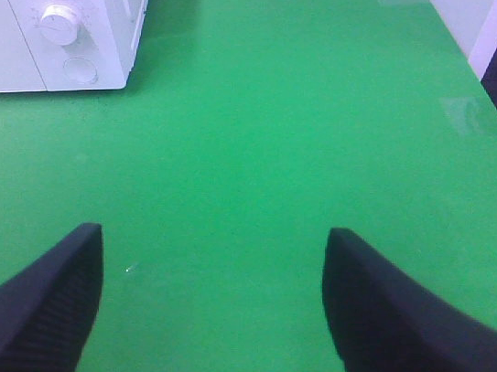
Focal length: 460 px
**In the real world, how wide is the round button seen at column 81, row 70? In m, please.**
0.034m

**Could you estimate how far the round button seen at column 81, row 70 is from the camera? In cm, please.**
50.0cm

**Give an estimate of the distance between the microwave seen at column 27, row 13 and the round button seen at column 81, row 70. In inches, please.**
3.1in

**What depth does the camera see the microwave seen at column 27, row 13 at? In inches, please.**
17.8in

